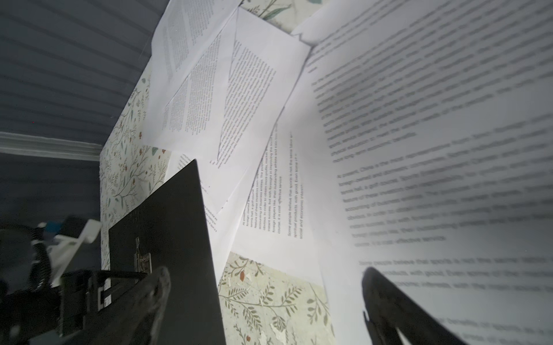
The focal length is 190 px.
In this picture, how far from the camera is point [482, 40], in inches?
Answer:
Roughly 4.5 inches.
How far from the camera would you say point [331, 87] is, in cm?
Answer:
Roughly 17.2 centimeters.
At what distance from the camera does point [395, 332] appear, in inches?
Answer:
Roughly 3.1 inches.
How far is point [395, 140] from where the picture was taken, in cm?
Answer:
Roughly 13.9 centimeters.
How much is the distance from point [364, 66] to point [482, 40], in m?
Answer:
Roughly 0.064 meters.
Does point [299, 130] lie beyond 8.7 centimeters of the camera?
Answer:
Yep.
